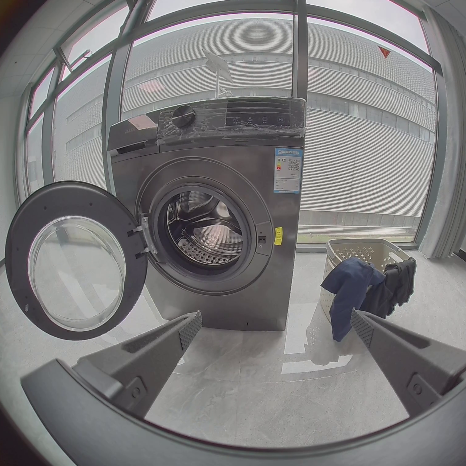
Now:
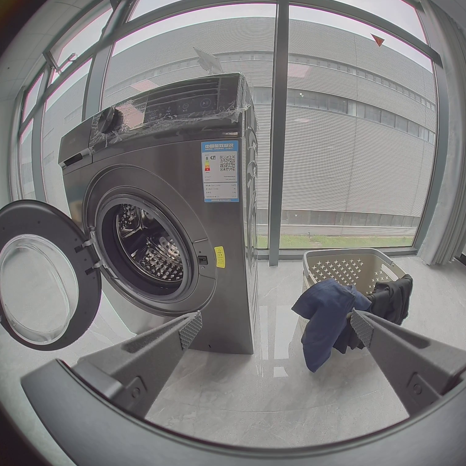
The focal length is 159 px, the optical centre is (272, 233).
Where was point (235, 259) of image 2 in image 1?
[290, 238]
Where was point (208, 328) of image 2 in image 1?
[251, 305]
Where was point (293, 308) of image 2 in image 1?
[323, 284]
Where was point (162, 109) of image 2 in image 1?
[244, 117]
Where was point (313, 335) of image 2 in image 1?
[341, 304]
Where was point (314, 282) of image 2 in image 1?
[340, 261]
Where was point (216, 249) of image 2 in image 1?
[276, 229]
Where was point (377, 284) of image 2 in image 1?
[387, 265]
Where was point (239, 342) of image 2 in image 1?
[276, 318]
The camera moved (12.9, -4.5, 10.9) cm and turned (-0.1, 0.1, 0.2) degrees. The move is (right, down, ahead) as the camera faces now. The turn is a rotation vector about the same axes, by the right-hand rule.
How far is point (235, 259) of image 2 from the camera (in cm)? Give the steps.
Match in image 1: (290, 238)
Lens distortion: small
With the camera's turn undone = (290, 238) rotated by (0.1, -0.1, -0.2) degrees = (290, 238)
Shift in x = 290 - 235 = 55 px
Pixels from centre = 290 - 272 = 18 px
Depth = (focal length * move right - pixels from centre * move ahead) / shift = (159 * 12.9 - 18 * 10.9) / 55 = (2051.1 - 196.2) / 55 = 1854.9 / 55 = 33.7 cm
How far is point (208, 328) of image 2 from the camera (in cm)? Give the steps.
Match in image 1: (251, 305)
Lens distortion: too large to triangulate
Estimated depth ~ 45.0 cm
